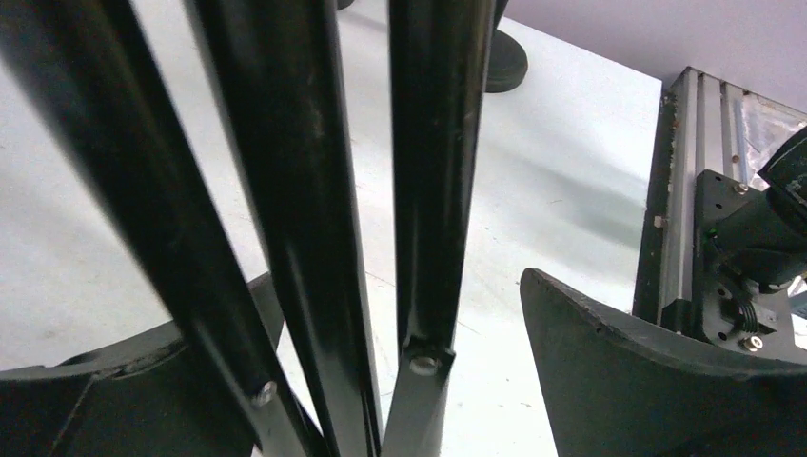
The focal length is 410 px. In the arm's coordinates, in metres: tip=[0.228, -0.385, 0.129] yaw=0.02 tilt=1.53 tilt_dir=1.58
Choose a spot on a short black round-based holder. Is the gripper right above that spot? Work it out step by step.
Short black round-based holder: at (508, 64)
Where the gripper would land: (371, 379)
Gap right in the image ~ 0.133 m
Gap up in the image ~ 0.332 m
Image right, in the arm's axes = (cos(yaw), sin(yaw)) = (cos(0.02), sin(0.02)) = (1.000, 0.020)
Image up, in the arm's axes = (-sin(yaw), cos(yaw)) = (-0.020, 1.000)
Move = gap right * image right + gap up * image up = 0.133 * (1.000, 0.020) + 0.332 * (-0.020, 1.000) = (0.126, 0.335) m
New position = tip + move = (0.228, -0.385) + (0.126, 0.335) = (0.354, -0.050) m
Length of the move = sqrt(0.126**2 + 0.335**2) = 0.358 m
Lined up (within 0.02 m)? 0.358 >= 0.02, so no
